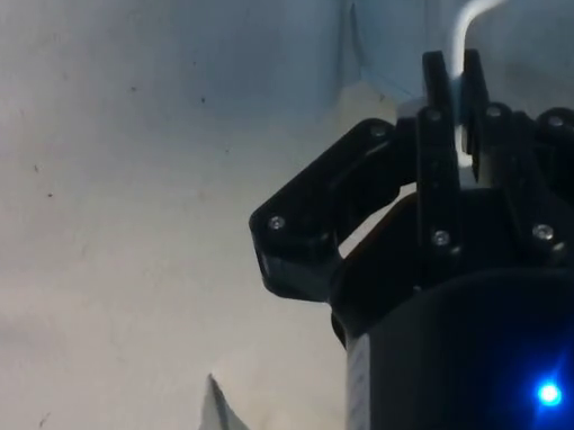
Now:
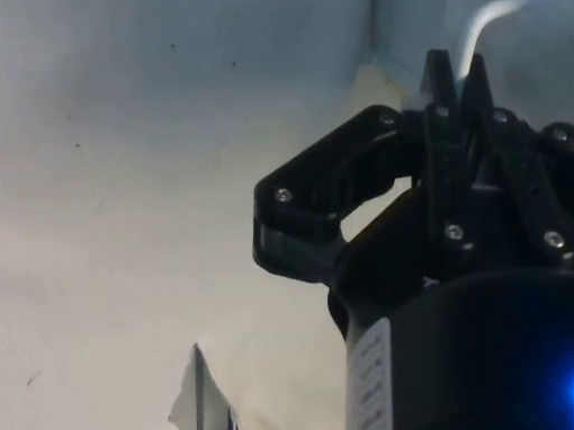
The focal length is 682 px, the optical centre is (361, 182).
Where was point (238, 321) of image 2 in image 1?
[251, 350]
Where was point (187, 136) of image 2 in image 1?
[165, 175]
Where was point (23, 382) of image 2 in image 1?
[34, 423]
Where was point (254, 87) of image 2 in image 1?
[230, 119]
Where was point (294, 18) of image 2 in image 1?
[261, 47]
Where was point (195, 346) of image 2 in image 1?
[209, 376]
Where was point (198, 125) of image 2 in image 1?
[175, 162]
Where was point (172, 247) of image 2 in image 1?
[168, 283]
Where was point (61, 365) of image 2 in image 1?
[71, 405]
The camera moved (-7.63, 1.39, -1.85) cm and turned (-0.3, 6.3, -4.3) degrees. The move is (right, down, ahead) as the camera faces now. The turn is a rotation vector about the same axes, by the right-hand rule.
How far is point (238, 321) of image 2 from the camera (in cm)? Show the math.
Same point in image 1: (251, 350)
Lens distortion: small
Without the rotation = (251, 350) rotated by (0.3, -6.3, 4.3) degrees = (160, 339)
Parallax in x = 160 − 238 = -78 px
Pixels from centre = 160 − 361 = -201 px
Depth = (focal length × move right − pixels from centre × move ahead) / parallax = (682 × (-7.63) − (-201) × (-1.85)) / (-78) = (-5203.66 − 371.85) / (-78) = -5575.51 / (-78) = 71.5 cm
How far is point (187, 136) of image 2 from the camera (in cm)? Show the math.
Same point in image 1: (165, 175)
Lens distortion: small
Without the rotation = (165, 175) rotated by (0.3, -6.3, 4.3) degrees = (82, 153)
Parallax in x = 82 − 187 = -105 px
Pixels from centre = 82 − 361 = -279 px
Depth = (focal length × move right − pixels from centre × move ahead) / parallax = (682 × (-7.63) − (-279) × (-1.85)) / (-105) = (-5203.66 − 516.15) / (-105) = -5719.81 / (-105) = 54.5 cm
